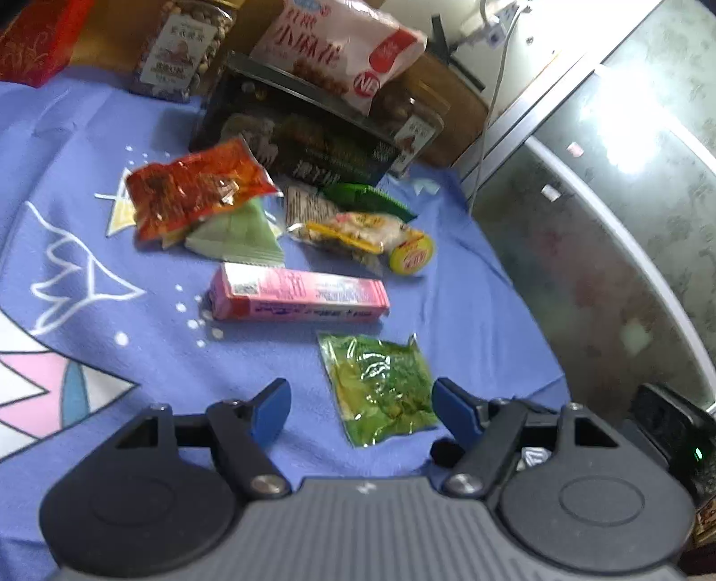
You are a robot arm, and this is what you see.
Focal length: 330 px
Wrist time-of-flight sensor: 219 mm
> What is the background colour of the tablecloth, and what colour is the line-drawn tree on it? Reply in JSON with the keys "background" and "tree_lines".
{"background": "blue", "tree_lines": "white"}
> depth of the grey cabinet located at column 618, row 201
Use cm.
48.1 centimeters
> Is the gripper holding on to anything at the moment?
No, nothing
> What's the 3D distance the pink-white bag located at column 345, row 49 to the red packet located at column 197, row 188? Use cm.
32.8 centimeters
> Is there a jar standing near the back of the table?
Yes, there is
> Say how much deeper the yellow round tin located at column 412, row 255 sits than the pale green packet located at column 237, row 237. Use cm.
12.3 centimeters
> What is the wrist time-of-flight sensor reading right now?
The wrist time-of-flight sensor reads 219 mm.
> Estimate depth: the black box located at column 291, row 134. Use cm.
26.3 centimeters
